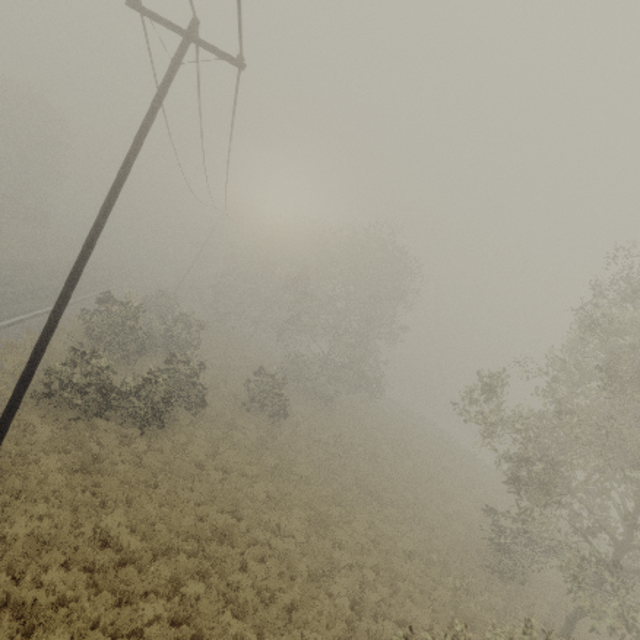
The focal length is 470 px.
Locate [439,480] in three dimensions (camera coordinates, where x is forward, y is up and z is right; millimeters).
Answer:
(30684, -10167, 7478)

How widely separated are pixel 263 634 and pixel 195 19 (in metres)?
14.3

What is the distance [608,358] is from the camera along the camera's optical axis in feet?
53.0

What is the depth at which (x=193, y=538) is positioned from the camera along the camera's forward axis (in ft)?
42.7

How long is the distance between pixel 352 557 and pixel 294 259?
92.2 feet

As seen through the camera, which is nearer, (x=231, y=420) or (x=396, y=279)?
(x=231, y=420)

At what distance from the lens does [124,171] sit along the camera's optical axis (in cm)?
1057

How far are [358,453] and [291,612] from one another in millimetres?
15031

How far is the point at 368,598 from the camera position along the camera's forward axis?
1368 cm

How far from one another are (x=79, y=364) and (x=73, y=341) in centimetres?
828

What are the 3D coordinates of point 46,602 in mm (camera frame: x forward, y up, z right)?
(8584, -5318, -5161)

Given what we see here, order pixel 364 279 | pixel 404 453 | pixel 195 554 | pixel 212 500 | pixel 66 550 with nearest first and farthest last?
pixel 66 550
pixel 195 554
pixel 212 500
pixel 404 453
pixel 364 279

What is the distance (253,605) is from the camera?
1151 centimetres

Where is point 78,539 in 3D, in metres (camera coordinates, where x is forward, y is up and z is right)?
(10.21, -4.91, -5.41)

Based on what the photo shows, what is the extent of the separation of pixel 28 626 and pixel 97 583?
1909 millimetres

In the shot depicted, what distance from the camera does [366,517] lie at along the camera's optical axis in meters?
19.2

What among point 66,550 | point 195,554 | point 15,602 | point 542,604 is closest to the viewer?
point 15,602

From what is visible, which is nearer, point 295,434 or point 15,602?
point 15,602

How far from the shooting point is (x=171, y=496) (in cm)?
1407

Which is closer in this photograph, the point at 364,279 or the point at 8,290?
the point at 8,290
